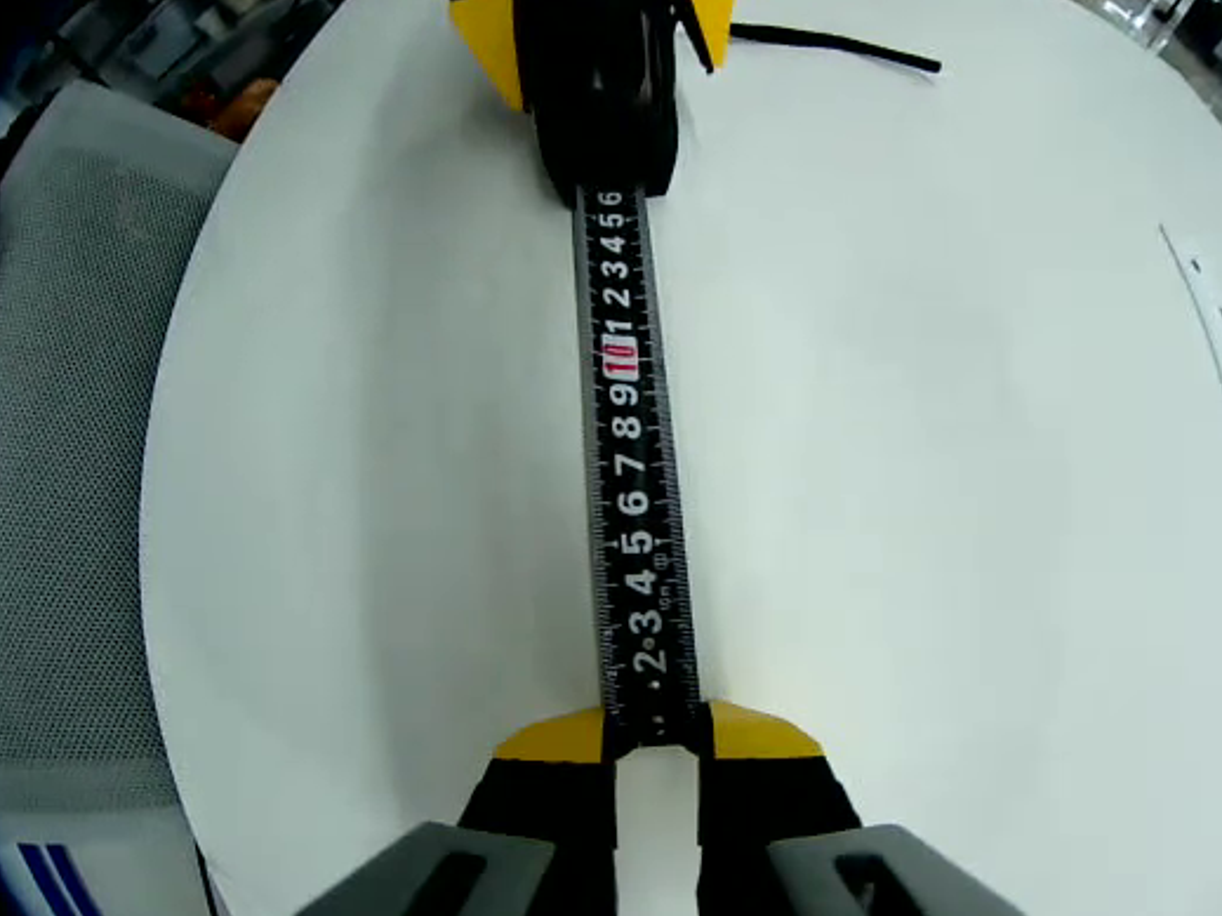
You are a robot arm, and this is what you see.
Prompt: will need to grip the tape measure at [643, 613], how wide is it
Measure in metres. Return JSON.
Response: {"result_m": 0.022}

